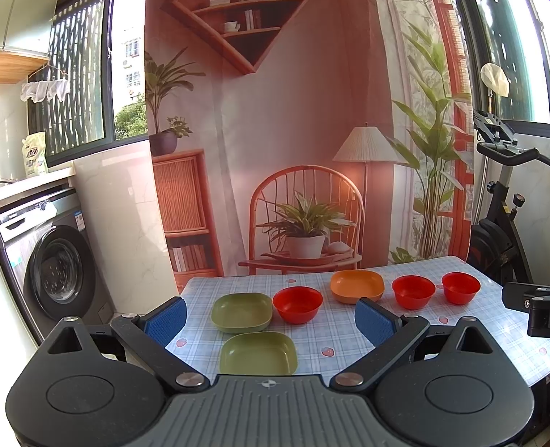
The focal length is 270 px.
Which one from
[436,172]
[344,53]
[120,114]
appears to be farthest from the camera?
[120,114]

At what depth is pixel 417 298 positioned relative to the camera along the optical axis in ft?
1.83

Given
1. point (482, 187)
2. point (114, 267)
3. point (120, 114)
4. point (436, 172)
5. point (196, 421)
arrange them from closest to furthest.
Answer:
point (196, 421)
point (436, 172)
point (482, 187)
point (120, 114)
point (114, 267)

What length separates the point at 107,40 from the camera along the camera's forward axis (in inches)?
42.30

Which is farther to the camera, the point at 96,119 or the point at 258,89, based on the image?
the point at 96,119

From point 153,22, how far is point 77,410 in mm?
1132

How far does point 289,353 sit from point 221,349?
0.483 ft

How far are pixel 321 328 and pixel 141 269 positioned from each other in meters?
1.17

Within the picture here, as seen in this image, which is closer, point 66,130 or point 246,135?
point 246,135

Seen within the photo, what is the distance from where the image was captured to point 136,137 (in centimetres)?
121.2

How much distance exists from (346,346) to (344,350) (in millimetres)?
13

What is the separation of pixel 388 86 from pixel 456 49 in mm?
405

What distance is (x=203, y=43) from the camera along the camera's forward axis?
760mm

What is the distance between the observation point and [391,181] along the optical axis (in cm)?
89.9

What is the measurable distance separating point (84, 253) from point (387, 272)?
1.46 meters

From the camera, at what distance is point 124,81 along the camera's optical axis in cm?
120.4

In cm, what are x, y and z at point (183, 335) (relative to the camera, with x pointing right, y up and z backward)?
(-21.4, -26.1, -56.7)

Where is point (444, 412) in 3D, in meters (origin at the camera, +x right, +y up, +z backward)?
(0.038, -0.041, -0.039)

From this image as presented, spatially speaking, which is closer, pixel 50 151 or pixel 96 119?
pixel 96 119

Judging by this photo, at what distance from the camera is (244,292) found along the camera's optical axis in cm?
74.7

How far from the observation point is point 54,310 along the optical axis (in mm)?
893

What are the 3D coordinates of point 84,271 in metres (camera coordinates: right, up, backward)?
(-1.041, -0.249, -1.194)

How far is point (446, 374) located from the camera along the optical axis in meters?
0.05
